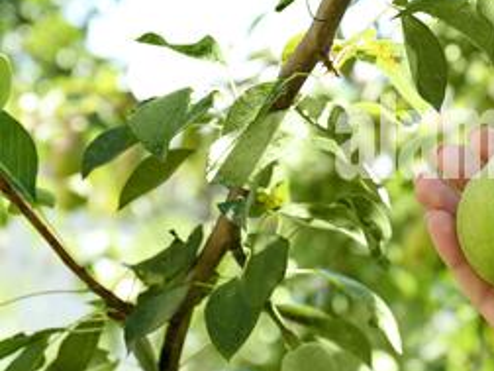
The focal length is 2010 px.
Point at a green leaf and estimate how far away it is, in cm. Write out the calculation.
Position in the image: (246, 297)
Edges: (216, 346), (283, 238)
Size in the image = √((283 - 216)² + (346 - 238)²) = 127 px
True size ≈ 6.2 cm
Distance from the camera = focal length · true size / size in the image = 2010 · 6.2 / 127 = 98.1 cm
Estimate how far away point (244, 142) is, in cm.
92.5
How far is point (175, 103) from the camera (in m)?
0.952
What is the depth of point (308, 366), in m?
1.029
